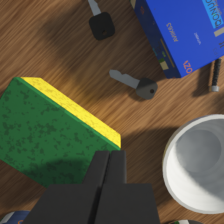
**Question:** How long would a straight line from the key located at x=137, y=84 to the bolt located at x=215, y=76 be in mm? A rough figure will do. Write numbers in words.
**Answer:** seventy-one millimetres

**Question:** Farther one, the key located at x=137, y=84 or the box located at x=189, y=31?
**Answer:** the key

**Question:** Tell me how far into the scene the bowl located at x=215, y=163 sits, measured from the camera. I need it in mm. A rough figure will do. Write numbers in words.
**Answer:** one hundred sixty-seven millimetres

**Question:** Need the camera-distance difference: the point at x=21, y=70 minus the point at x=3, y=138. I need it in mm. A rough figure will do. Write numbers in words.
**Answer:** twenty-nine millimetres

**Question:** Let me know the depth of the sponge located at x=44, y=133. I need it in mm. A rough figure will do. Write numbers in words.
**Answer:** one hundred thirty-three millimetres

**Question:** depth from camera for the bolt located at x=215, y=76
I need it in mm. A rough figure will do. Write numbers in words.
**Answer:** one hundred fifty millimetres

**Question:** How far do you reckon the sponge located at x=44, y=133 is from the bowl located at x=215, y=163 in mm? A rough figure will do. Write numbers in words.
**Answer:** one hundred sixty-one millimetres

